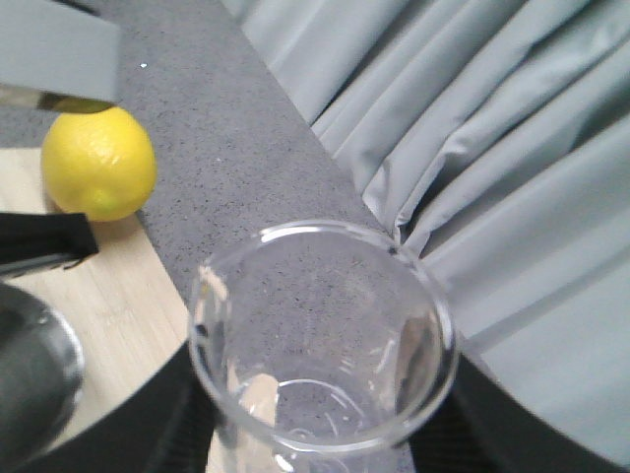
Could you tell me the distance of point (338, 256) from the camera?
109 mm

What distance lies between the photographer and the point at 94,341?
271mm

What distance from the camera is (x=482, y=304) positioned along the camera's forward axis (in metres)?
0.56

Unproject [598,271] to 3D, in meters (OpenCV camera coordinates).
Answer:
(0.289, 0.047, 0.503)

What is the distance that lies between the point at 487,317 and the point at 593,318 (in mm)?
105

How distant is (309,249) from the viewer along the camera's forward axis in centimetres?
10.9

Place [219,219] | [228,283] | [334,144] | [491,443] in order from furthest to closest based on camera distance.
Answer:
1. [334,144]
2. [219,219]
3. [228,283]
4. [491,443]

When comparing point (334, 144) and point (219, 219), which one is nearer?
point (219, 219)

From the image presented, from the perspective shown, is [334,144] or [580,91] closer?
[580,91]

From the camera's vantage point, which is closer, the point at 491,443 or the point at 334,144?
the point at 491,443

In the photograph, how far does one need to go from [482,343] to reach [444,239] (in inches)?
5.19

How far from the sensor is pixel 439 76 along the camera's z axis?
0.53 m

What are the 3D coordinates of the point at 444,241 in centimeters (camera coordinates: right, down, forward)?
(14.6, 1.9, 56.0)

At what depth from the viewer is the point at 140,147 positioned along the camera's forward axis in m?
0.29

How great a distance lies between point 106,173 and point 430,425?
23.7 centimetres

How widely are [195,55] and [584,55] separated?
1.331 ft

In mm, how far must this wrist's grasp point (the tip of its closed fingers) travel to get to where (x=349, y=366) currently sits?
17

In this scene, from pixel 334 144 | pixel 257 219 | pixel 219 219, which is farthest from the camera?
pixel 334 144

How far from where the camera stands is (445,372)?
88 mm

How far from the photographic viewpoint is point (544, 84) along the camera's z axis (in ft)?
1.49

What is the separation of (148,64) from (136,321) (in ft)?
1.00

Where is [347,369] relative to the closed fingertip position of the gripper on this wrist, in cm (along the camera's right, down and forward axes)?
(0.7, 0.8, 1.6)

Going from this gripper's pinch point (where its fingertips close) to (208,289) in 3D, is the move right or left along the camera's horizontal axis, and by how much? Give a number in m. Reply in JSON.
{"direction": "left", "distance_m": 0.024}

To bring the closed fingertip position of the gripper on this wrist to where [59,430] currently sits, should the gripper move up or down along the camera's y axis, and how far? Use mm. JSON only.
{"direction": "down", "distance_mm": 66}

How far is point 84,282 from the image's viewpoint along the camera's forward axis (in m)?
0.29

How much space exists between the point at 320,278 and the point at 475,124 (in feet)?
1.41

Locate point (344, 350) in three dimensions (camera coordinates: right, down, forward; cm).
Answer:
(0.7, 3.3, 12.9)
